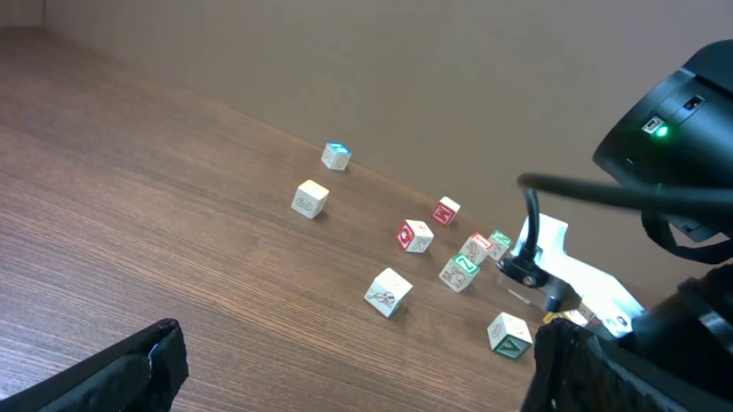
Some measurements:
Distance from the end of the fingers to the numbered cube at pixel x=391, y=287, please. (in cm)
25.6 cm.
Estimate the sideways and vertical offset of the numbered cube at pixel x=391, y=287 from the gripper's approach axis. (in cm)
Shift 2.2 cm right and 14.8 cm down.
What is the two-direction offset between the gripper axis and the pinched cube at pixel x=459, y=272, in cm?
It's 10.7 cm right and 18.7 cm down.
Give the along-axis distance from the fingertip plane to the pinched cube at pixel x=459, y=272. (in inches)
11.2 in.
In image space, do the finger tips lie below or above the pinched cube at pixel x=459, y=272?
The finger tips appear below the pinched cube at pixel x=459, y=272 in the image.
